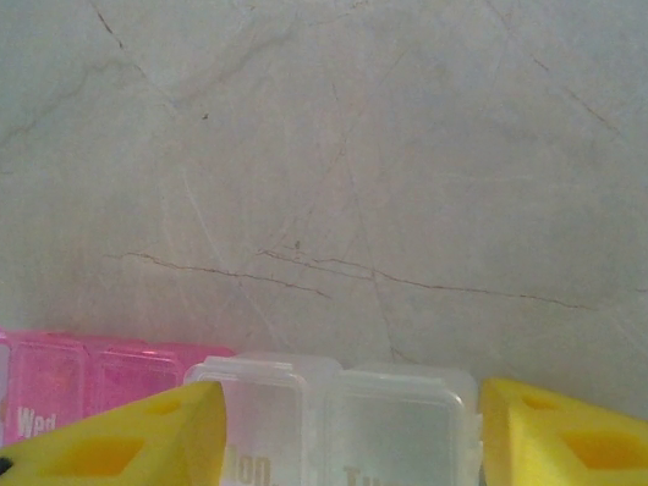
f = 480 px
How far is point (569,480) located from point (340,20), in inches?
Around 4.1 inches, point to point.

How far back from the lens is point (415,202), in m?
Its depth is about 0.106 meters.

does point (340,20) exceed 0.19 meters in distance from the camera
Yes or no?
no

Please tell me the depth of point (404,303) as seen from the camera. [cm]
10.7 centimeters or so.

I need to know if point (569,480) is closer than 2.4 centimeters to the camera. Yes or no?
no

